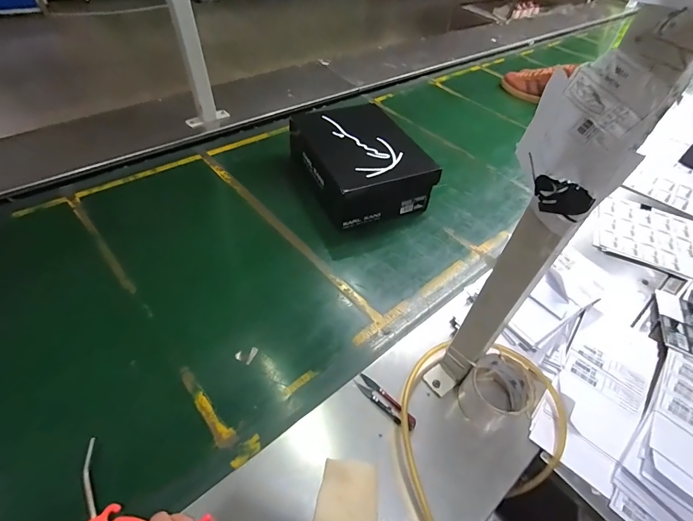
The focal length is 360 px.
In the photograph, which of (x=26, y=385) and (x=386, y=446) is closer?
(x=386, y=446)

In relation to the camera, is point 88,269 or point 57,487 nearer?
point 57,487

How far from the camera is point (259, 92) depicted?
3.593 ft

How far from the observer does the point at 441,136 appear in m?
1.106

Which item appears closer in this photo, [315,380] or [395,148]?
[315,380]

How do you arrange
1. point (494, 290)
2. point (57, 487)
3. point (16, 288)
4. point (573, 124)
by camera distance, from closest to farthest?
point (573, 124) < point (494, 290) < point (57, 487) < point (16, 288)

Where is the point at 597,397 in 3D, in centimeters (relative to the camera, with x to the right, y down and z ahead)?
(37.5, 20.4, 53.3)

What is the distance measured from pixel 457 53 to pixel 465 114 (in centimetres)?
49.2

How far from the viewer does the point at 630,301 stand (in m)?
0.673

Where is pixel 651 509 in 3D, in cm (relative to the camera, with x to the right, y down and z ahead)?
(38.0, 31.0, 44.3)

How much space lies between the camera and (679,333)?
2.004 feet

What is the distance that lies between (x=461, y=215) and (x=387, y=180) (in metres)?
0.229

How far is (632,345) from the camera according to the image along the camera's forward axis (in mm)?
615

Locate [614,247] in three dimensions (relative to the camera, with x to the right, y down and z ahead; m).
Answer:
(0.569, -0.028, 0.756)

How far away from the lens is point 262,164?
3.039 ft

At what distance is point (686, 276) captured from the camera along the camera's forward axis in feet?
2.298

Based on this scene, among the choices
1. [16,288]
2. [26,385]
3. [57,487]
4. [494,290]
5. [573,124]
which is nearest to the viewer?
[573,124]

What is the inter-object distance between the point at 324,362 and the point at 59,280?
20.43 inches

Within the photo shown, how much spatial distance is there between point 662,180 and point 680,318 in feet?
1.594

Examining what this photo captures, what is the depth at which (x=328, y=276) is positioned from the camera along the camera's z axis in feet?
2.261

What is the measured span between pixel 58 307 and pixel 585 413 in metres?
0.882

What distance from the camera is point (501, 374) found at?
53.5 centimetres

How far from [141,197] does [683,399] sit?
1.100 meters
